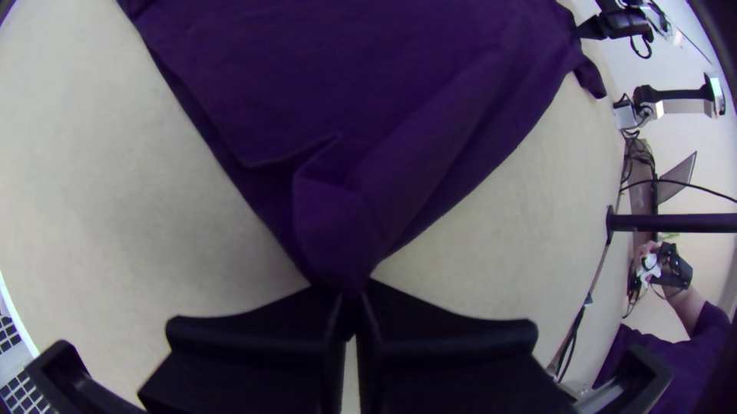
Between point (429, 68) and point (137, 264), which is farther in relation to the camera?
point (429, 68)

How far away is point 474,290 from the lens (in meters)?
0.161

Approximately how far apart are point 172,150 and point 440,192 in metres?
0.144

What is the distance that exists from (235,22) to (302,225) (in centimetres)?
11.9

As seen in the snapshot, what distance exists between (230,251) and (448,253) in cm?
12.3

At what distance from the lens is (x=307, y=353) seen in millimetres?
39

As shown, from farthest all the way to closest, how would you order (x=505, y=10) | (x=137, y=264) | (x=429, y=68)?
(x=505, y=10)
(x=429, y=68)
(x=137, y=264)

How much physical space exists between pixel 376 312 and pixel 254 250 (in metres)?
0.077

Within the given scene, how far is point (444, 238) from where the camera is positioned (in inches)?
6.02

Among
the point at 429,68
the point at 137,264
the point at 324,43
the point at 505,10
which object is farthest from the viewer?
the point at 505,10

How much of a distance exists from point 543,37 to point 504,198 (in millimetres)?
218

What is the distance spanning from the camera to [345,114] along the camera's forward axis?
0.129 meters

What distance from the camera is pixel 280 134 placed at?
11.9 centimetres

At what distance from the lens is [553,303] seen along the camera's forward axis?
20.3 centimetres

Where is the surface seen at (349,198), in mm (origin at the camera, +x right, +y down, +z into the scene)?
(0, -6, 124)

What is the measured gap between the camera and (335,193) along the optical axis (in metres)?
0.124

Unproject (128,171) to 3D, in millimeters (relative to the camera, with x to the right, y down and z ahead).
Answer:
(-111, -20, 97)

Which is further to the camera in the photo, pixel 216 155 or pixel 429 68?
pixel 429 68

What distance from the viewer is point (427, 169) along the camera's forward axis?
0.448ft

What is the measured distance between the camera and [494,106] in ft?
0.542

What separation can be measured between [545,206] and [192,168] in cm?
26.7

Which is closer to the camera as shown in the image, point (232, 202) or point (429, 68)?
point (232, 202)

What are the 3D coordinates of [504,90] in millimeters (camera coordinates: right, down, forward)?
(123, -98, 169)
